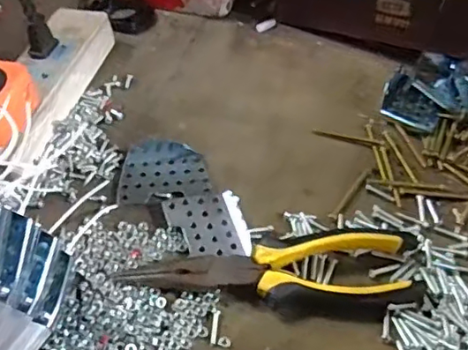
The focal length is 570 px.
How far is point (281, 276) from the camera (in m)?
0.351
